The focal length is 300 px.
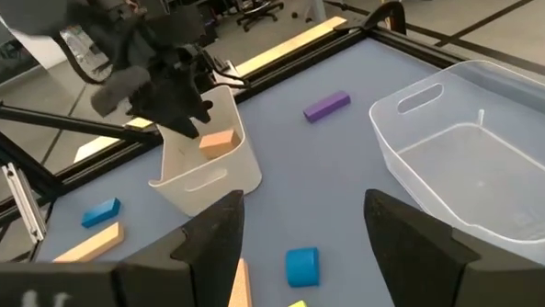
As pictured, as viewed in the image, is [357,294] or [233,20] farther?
[233,20]

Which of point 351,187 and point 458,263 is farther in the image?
point 351,187

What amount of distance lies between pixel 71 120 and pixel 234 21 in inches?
143.03

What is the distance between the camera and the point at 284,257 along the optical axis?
1.061ft

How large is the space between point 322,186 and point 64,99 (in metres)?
4.035

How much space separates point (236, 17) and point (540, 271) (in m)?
4.071

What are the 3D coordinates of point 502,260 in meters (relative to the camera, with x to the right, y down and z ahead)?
(0.045, 0.021, 0.058)

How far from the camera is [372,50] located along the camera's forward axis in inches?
22.26

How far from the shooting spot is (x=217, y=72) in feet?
1.988

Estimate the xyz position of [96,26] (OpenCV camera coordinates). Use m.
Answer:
(-0.178, -0.128, 0.297)

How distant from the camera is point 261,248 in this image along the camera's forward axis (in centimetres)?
34.1

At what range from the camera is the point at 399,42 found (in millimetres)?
529

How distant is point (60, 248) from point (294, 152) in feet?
1.331

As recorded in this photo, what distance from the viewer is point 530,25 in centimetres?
174.9

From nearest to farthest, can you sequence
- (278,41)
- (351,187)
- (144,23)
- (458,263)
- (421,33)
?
(458,263) → (144,23) → (351,187) → (421,33) → (278,41)

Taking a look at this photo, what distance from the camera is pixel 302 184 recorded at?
387 mm

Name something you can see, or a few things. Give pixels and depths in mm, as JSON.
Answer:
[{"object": "purple bar", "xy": [326, 107], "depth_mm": 468}]

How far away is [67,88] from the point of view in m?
3.727
